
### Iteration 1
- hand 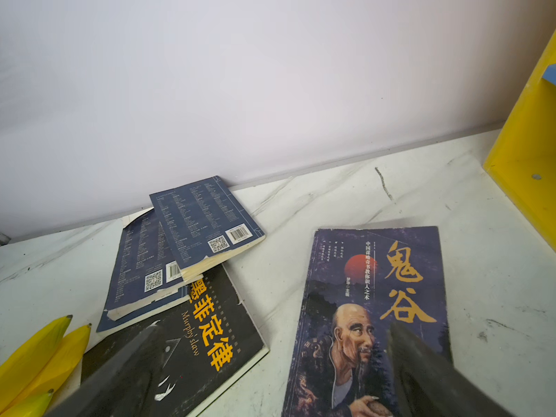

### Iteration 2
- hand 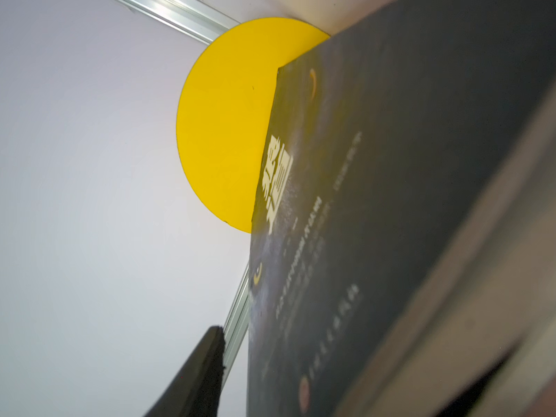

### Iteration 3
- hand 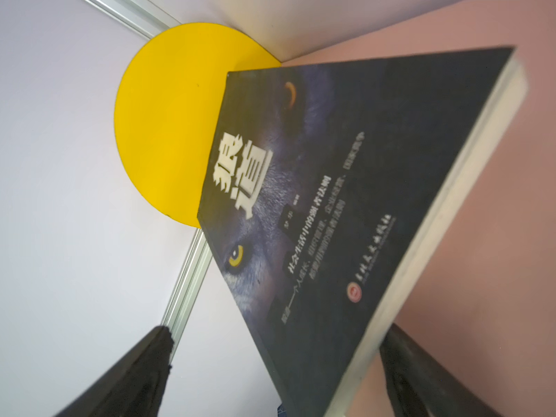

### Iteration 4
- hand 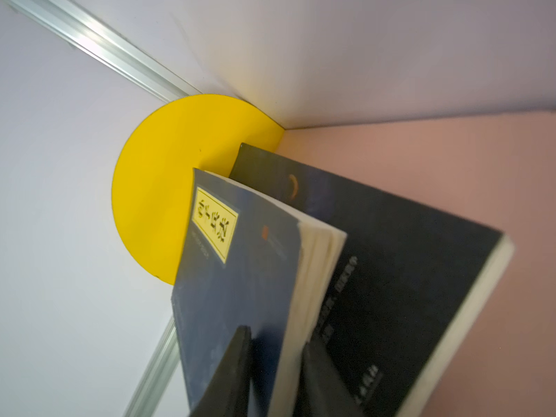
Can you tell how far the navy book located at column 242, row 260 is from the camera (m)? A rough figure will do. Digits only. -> 0.11
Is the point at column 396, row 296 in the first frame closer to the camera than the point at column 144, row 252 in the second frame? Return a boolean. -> true
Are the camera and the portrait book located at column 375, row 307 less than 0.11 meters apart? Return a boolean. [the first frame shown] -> false
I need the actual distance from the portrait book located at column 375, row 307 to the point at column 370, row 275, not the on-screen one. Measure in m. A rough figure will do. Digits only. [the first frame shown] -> 0.03
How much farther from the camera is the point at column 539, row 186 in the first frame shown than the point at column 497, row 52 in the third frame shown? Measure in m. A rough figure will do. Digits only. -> 0.25
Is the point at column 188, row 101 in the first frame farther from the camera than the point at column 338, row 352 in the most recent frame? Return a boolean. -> true
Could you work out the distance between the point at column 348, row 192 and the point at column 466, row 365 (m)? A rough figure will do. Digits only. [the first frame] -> 0.24
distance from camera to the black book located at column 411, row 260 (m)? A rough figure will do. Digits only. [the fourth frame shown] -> 0.09
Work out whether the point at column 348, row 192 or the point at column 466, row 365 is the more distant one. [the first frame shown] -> point at column 348, row 192
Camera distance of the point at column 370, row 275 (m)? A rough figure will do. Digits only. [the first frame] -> 0.29
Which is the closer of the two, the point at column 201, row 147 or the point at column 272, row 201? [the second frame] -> point at column 272, row 201
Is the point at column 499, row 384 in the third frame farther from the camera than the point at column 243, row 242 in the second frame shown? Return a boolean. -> false
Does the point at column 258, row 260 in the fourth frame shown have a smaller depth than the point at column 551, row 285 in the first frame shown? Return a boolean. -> true
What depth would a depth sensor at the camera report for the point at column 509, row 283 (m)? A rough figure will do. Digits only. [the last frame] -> 0.09
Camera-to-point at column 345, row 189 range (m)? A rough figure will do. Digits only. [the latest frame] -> 0.12
